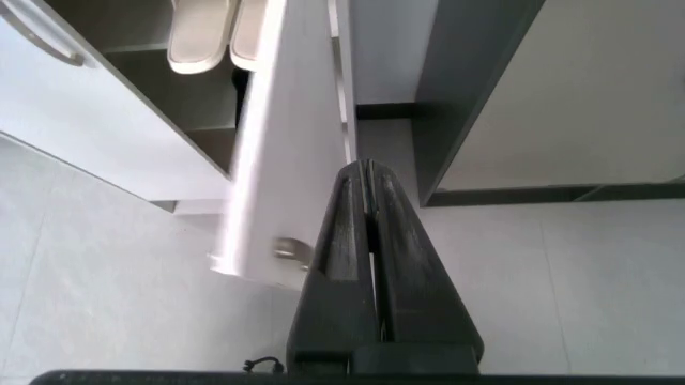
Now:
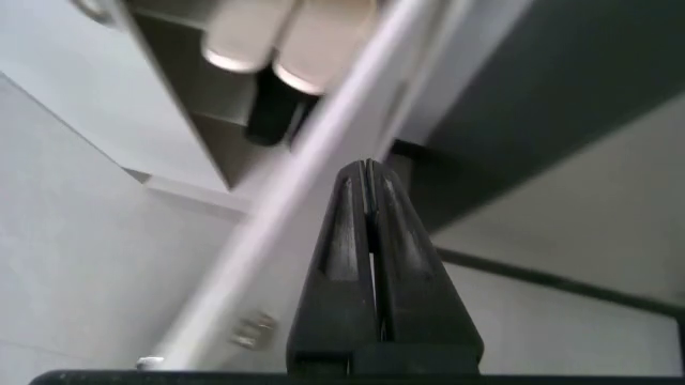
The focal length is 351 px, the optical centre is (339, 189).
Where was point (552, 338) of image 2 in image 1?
[596, 250]
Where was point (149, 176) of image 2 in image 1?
[176, 203]
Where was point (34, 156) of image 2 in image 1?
[76, 215]
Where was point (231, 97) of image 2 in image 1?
[220, 106]
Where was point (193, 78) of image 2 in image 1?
[180, 101]
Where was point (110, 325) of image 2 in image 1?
[179, 342]
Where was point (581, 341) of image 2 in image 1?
[628, 245]
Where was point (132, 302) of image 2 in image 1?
[191, 317]
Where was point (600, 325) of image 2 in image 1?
[644, 225]
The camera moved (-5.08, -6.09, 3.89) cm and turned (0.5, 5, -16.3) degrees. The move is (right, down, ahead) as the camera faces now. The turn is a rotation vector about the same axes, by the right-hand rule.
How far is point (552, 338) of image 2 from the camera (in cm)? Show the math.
Match in image 1: (596, 250)
Lens distortion: small
With the camera's turn undone = (596, 250) rotated by (-0.5, -5, 16.3) degrees = (527, 312)
Disparity in y = 312 - 338 = -26 px
Pixels from centre = 312 - 189 = 123 px
Depth = (focal length · move down - pixels from centre · move ahead) / disparity = (351 · (-6.09) - 123 · 3.89) / (-26) = (-2137.59 - 478.47) / (-26) = -2616.06 / (-26) = 100.6 cm
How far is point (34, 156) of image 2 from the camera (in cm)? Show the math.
Match in image 1: (76, 215)
Lens distortion: small
With the camera's turn undone = (76, 215) rotated by (-0.5, -5, 16.3) degrees = (28, 135)
Disparity in y = 135 - 156 = -21 px
Pixels from centre = 135 - 189 = -54 px
Depth = (focal length · move down - pixels from centre · move ahead) / disparity = (351 · (-6.09) - (-54) · 3.89) / (-21) = (-2137.59 - (-210.06)) / (-21) = -1927.53 / (-21) = 91.8 cm
